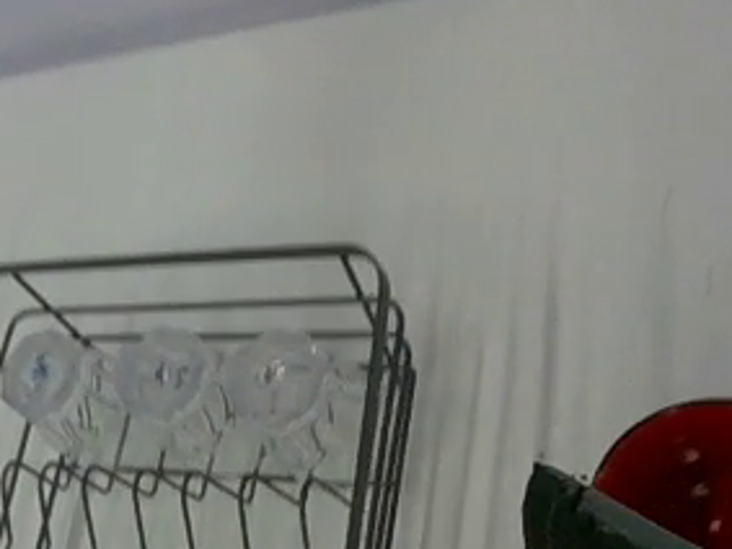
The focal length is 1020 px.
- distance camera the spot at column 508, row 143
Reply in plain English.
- Roughly 57.4 cm.
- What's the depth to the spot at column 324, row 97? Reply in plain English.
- It's roughly 64.0 cm from the lens.
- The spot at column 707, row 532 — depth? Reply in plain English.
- Depth: 42.9 cm.
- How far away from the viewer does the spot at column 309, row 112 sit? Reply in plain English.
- I'd say 63.9 cm.
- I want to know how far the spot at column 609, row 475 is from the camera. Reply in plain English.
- 38.9 cm from the camera.
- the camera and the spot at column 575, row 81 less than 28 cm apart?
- No
